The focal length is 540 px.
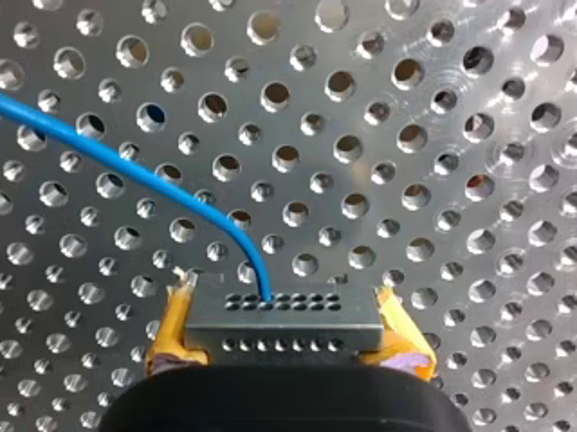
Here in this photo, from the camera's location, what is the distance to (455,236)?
18.8cm

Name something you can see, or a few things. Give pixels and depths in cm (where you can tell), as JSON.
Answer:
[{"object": "grey multi-hole connector", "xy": [283, 341], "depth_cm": 11.4}, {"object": "thin blue cable", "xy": [110, 162]}]

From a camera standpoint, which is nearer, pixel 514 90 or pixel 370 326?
pixel 370 326

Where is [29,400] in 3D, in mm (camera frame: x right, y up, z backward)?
(-107, -77, -221)

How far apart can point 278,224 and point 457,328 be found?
0.257 ft

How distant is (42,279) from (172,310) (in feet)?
0.32

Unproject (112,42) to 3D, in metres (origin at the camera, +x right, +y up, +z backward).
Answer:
(-0.053, 0.052, -0.163)

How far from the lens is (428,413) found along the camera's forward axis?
7.7cm

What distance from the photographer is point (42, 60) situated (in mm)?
165

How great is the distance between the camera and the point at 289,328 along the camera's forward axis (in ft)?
0.36

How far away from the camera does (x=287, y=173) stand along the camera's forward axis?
0.18 m

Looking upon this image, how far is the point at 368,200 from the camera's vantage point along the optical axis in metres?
0.18

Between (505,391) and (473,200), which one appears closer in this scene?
(473,200)

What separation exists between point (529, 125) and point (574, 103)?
0.01 meters

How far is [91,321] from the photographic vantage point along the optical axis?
20.4cm

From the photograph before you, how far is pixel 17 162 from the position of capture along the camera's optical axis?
0.18m

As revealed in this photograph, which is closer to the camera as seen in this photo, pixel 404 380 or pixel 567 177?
pixel 404 380

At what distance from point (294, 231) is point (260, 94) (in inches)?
1.90
